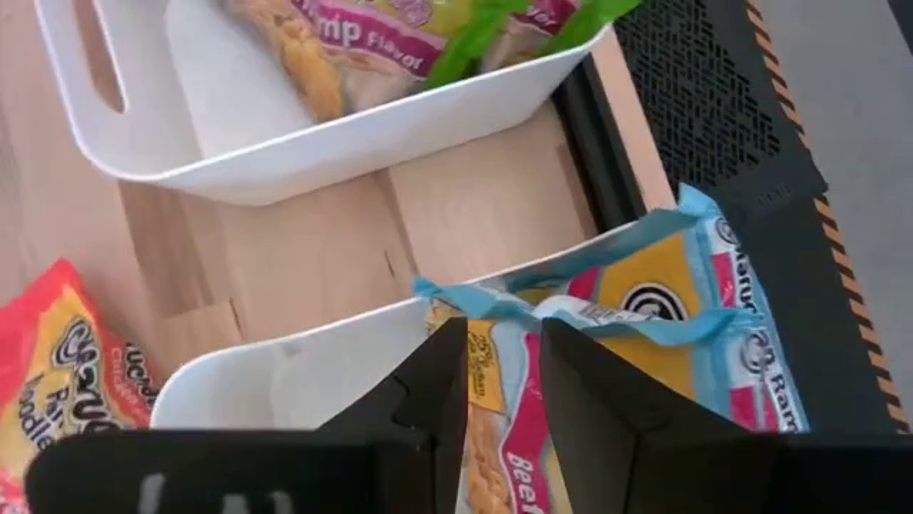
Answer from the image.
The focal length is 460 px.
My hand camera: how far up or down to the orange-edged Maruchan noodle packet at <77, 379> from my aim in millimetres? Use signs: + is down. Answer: 54
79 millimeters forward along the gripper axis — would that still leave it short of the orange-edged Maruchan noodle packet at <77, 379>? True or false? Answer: False
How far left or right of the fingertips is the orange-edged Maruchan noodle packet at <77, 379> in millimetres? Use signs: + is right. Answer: -168
